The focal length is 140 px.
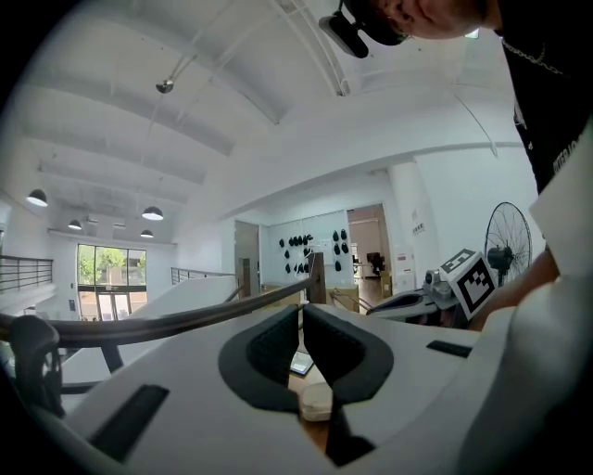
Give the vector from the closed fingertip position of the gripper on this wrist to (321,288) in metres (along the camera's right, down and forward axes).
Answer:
(0.268, 0.531, 1.380)

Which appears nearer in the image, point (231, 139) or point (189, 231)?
point (231, 139)

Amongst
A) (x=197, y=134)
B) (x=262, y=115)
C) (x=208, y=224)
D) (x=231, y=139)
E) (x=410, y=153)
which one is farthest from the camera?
(x=208, y=224)

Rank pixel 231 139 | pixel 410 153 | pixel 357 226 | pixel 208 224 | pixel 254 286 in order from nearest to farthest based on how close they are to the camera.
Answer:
pixel 410 153
pixel 231 139
pixel 208 224
pixel 254 286
pixel 357 226

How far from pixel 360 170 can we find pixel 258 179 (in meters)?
1.50

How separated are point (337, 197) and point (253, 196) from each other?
220.6cm

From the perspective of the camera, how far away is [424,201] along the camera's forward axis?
108.1 cm

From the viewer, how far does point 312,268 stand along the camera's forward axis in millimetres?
1489

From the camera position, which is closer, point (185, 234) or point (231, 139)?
point (231, 139)

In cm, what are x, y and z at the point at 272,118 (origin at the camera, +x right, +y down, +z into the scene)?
(-40.7, -198.7, 192.5)

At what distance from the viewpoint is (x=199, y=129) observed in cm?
199.6

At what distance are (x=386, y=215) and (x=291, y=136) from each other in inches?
98.65

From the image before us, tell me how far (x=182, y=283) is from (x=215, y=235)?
182.5cm

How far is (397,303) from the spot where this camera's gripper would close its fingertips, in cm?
18.9

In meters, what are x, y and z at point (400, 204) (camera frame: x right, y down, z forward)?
(1.910, -0.590, 2.210)

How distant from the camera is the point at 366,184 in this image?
3075 millimetres

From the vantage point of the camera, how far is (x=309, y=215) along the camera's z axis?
376.3 centimetres

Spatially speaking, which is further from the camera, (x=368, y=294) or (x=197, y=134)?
(x=368, y=294)

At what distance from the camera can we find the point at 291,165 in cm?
176.2

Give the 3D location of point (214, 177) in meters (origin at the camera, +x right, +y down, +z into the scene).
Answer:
(-2.032, -1.449, 3.010)

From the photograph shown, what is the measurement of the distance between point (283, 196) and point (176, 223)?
515.2 cm

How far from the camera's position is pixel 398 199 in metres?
2.30

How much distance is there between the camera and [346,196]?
130.57 inches

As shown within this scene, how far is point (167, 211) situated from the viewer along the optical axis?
13.916 ft

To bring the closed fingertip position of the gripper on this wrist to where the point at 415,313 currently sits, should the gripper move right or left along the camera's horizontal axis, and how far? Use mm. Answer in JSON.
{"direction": "right", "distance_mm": 146}

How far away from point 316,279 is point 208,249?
3.00m

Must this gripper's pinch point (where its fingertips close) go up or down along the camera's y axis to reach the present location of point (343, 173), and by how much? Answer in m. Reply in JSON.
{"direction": "up", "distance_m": 0.771}
